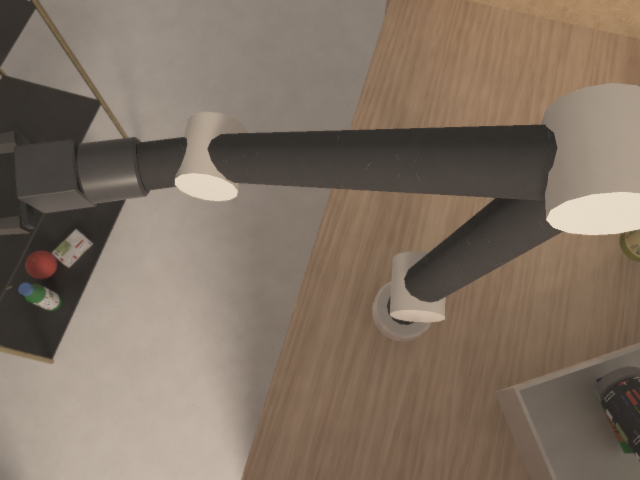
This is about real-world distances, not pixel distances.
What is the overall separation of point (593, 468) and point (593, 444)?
0.030 m

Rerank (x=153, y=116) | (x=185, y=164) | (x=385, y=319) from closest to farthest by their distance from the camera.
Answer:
(x=185, y=164) < (x=385, y=319) < (x=153, y=116)

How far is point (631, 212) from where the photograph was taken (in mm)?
303

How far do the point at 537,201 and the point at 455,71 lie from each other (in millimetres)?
617

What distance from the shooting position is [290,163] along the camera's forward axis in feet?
1.473

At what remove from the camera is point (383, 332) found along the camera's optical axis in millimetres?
737

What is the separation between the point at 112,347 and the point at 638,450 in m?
1.233

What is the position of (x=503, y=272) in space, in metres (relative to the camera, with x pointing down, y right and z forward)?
(0.048, 0.272, 0.780)

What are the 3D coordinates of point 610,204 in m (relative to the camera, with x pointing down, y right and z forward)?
(-0.020, 0.163, 0.296)

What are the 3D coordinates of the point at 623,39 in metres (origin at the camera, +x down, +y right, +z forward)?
(-0.351, 0.532, 0.924)

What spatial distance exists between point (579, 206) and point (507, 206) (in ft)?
0.267

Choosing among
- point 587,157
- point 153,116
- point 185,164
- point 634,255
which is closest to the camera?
point 587,157

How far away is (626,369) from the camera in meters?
0.637

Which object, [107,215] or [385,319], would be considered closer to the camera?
[385,319]

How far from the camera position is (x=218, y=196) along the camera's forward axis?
554 millimetres

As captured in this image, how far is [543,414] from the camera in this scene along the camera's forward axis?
2.329 ft

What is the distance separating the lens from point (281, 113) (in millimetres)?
1662

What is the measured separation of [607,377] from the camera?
0.642 meters

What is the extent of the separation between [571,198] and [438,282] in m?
0.241

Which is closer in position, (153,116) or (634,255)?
(634,255)

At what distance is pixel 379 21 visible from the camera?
1785mm

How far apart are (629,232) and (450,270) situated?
43.6cm
